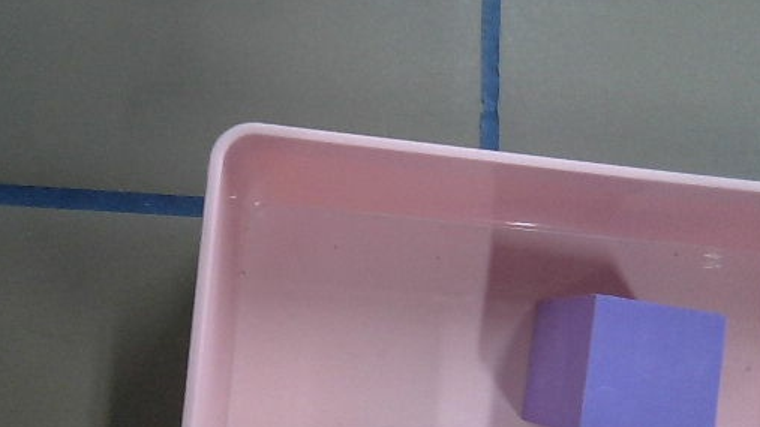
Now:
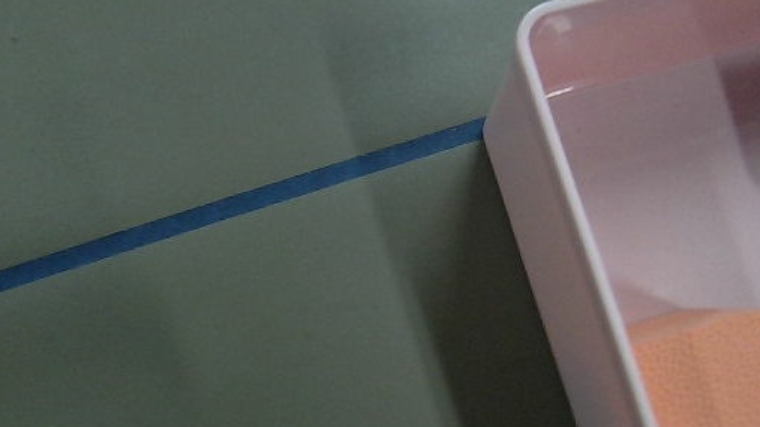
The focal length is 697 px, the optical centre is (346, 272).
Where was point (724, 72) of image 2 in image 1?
[497, 245]
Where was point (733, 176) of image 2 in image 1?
[465, 344]
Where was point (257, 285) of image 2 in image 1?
out of view
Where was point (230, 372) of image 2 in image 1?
out of view
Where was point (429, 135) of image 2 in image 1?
[192, 197]
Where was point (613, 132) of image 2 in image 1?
[368, 261]
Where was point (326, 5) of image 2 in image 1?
[144, 35]
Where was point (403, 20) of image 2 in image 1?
[213, 78]
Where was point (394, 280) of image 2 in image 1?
[100, 323]
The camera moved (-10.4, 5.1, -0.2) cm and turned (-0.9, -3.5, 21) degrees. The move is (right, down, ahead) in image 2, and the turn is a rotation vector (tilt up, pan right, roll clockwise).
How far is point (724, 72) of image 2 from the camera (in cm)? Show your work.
In image 1: (497, 245)
Lens distortion: small
With the camera's turn undone = (497, 245) rotated by (0.9, 3.5, -21) degrees = (519, 173)
Shift in x = 519 - 724 = -205 px
Pixels from centre = 519 - 346 = 173 px
Depth = (focal length * move right - pixels from centre * move ahead) / shift = (697 * (-10.4) - 173 * (-0.2)) / (-205) = (-7248.8 - (-34.6)) / (-205) = -7214.2 / (-205) = 35.2 cm
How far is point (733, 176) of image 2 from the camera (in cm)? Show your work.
In image 1: (465, 344)
Lens distortion: small
With the camera's turn undone = (465, 344) rotated by (0.9, 3.5, -21) degrees = (524, 278)
Shift in x = 524 - 733 = -209 px
Pixels from centre = 524 - 346 = 178 px
Depth = (focal length * move right - pixels from centre * move ahead) / shift = (697 * (-10.4) - 178 * (-0.2)) / (-209) = (-7248.8 - (-35.6)) / (-209) = -7213.2 / (-209) = 34.5 cm
